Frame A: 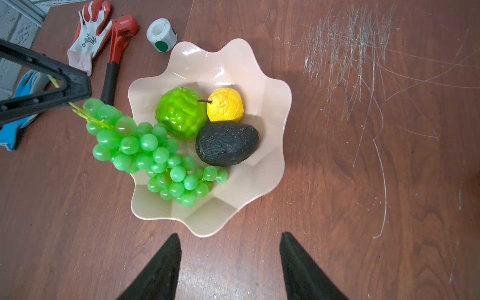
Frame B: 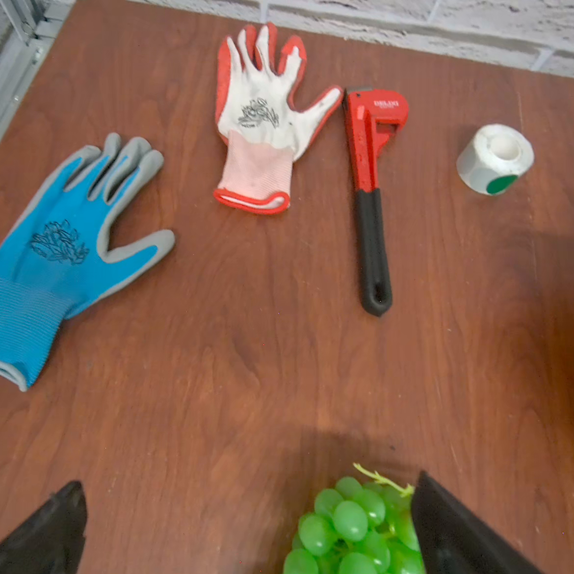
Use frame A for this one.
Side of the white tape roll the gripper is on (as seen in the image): right
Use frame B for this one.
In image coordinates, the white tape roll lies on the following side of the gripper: right.
